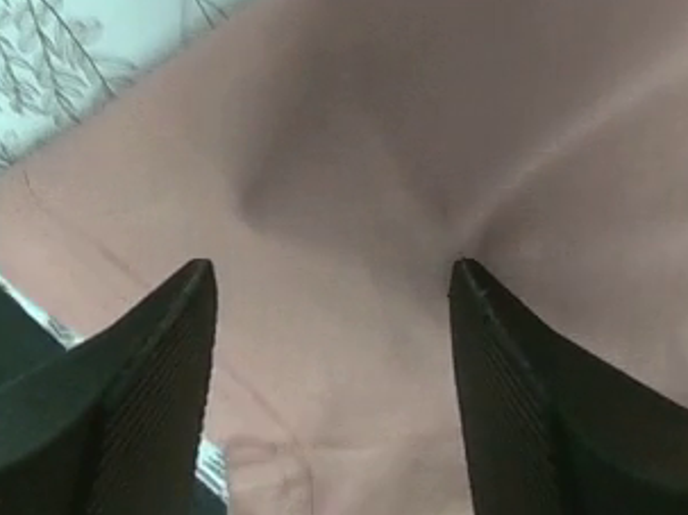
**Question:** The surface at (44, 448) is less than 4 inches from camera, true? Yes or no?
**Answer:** Yes

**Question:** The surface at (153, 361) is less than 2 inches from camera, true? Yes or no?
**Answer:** No

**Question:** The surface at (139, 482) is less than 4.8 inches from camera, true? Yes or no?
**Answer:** Yes

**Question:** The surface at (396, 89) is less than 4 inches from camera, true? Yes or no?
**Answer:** No

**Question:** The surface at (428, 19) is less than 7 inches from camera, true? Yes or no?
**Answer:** Yes

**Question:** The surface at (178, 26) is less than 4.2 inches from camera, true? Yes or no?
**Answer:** No

